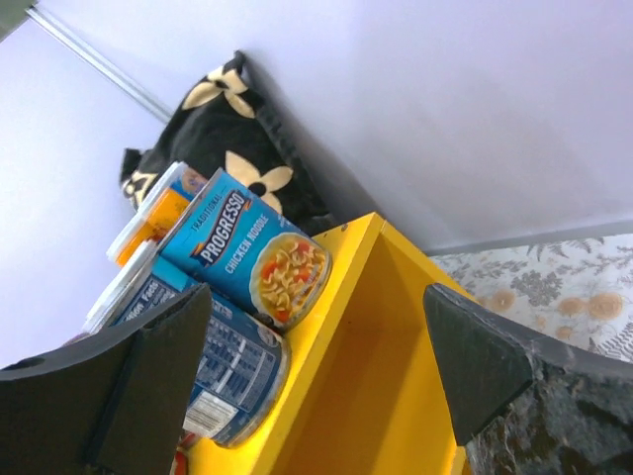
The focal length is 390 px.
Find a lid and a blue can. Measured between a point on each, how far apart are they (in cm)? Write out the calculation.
Lid: pixel (176, 168), depth ≈ 34.9 cm
Blue can: pixel (229, 241), depth ≈ 26.4 cm
Gap in the image plane ≈ 9.5 cm
Depth gap = 34.9 − 26.4 = 8.5 cm
Straight-line distance = √(gap in the image plane² + depth gap²) = √(9.5² + 8.5²) = 12.7 cm
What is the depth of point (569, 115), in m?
0.455
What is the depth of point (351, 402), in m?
0.439
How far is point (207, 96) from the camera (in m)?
0.646
